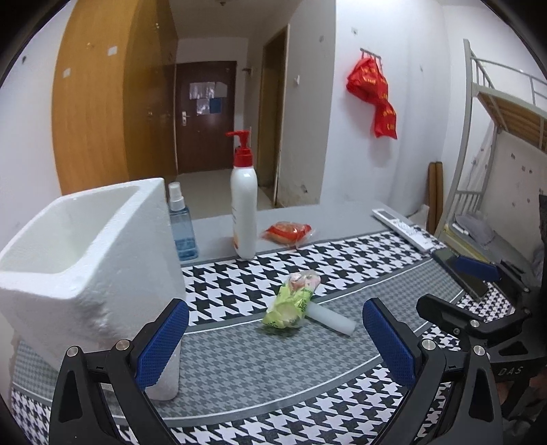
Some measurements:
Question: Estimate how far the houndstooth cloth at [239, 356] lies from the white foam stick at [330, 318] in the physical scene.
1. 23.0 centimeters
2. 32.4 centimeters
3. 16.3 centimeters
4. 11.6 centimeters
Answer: 4

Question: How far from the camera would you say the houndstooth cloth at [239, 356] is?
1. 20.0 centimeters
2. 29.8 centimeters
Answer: 1

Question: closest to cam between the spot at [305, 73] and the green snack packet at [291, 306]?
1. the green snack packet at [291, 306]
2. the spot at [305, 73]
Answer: 1

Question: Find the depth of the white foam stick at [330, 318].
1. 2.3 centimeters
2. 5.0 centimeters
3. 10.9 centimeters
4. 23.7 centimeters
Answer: 4

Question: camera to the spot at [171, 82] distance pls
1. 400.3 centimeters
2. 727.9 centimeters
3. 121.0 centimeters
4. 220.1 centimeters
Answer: 4

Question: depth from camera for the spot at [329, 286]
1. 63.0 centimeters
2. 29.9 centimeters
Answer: 2

